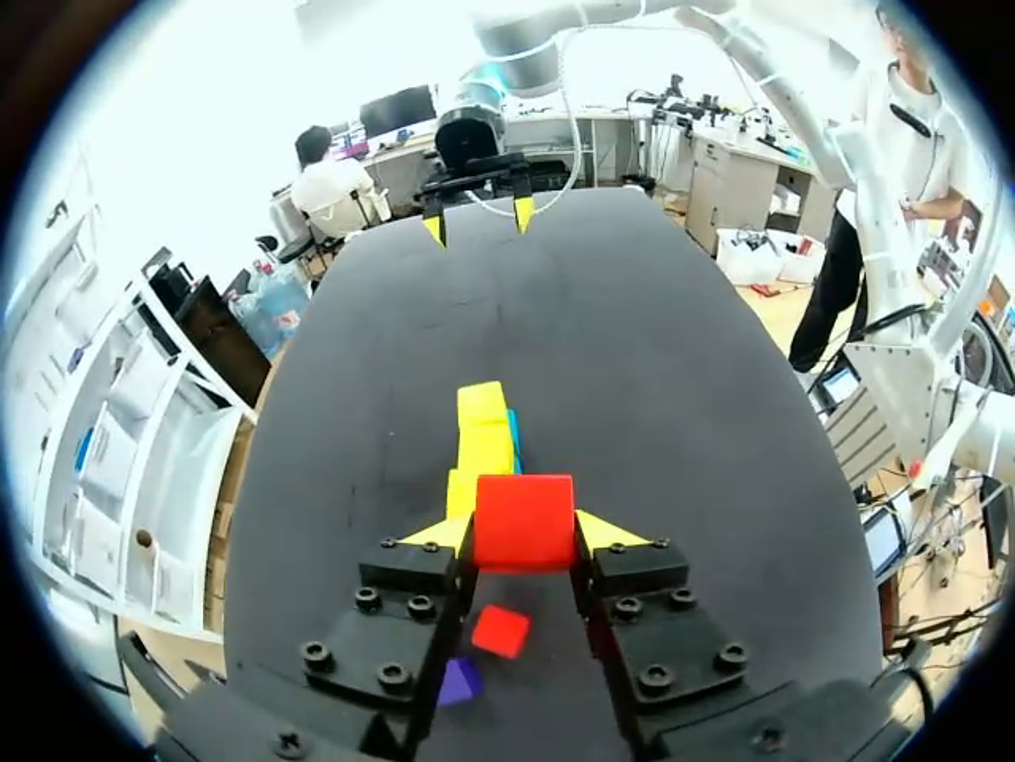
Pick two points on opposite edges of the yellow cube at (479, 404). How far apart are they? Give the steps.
Physical span ~ 3.2 cm
Endpoints: (457, 408), (504, 401)
Span in pixels = sqrt((504 - 457)**2 + (408 - 401)**2) = 48 px
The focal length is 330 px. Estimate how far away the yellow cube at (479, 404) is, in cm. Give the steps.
Depth = focal length * physical span / span in pixels = 330 * 3.2 / 48 = 22.0 cm
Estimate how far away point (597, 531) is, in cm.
9.1
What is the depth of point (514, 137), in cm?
219.3
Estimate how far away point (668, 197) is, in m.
2.270
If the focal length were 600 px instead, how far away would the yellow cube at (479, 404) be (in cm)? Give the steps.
Depth = focal length * physical span / span in pixels = 600 * 3.2 / 48 = 40.0 cm
